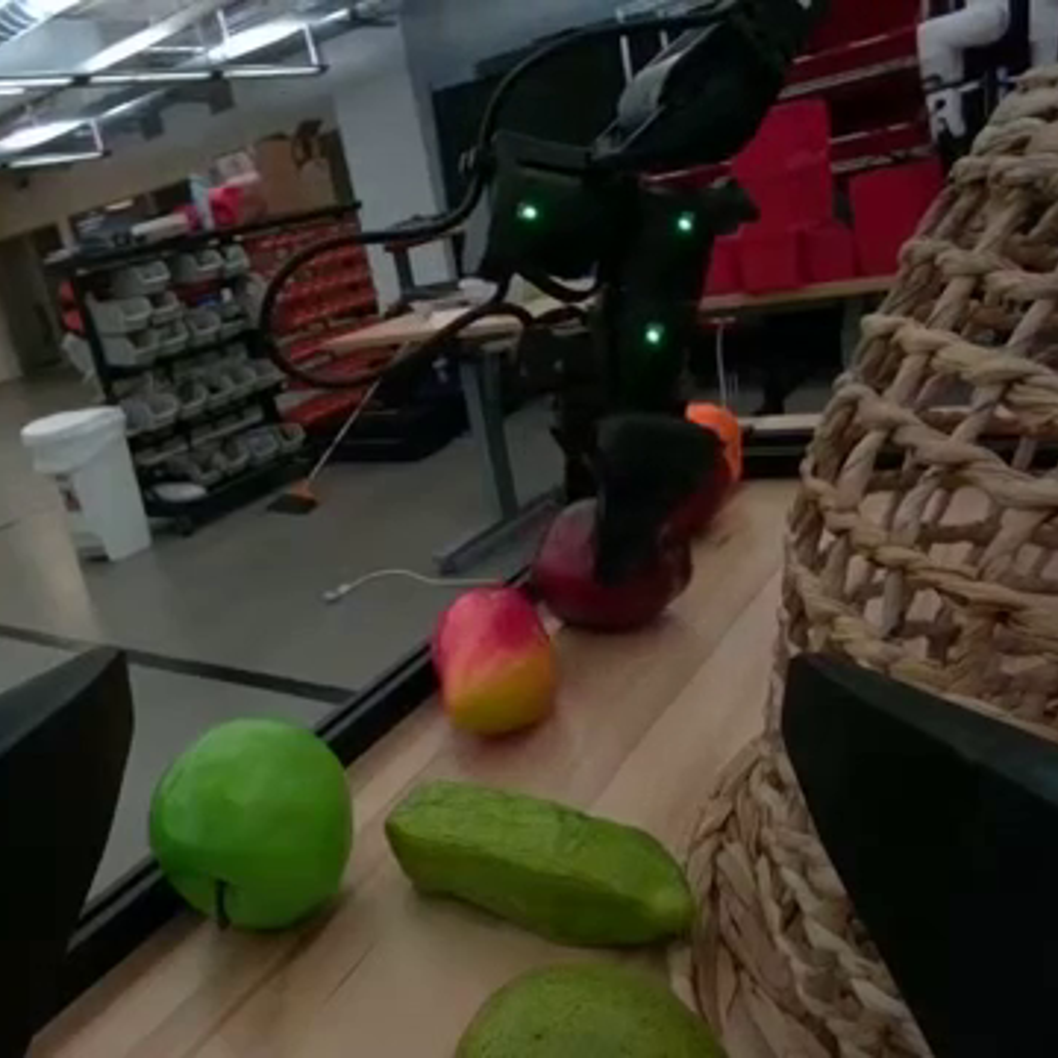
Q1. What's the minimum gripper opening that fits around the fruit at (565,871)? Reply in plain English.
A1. The breadth of the fruit at (565,871) is about 1.8 inches.

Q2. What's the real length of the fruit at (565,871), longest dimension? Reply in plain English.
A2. The real-world length of the fruit at (565,871) comes to approximately 4.7 inches.

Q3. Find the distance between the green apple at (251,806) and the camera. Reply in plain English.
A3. The distance from the camera to the green apple at (251,806) is 14.6 inches.

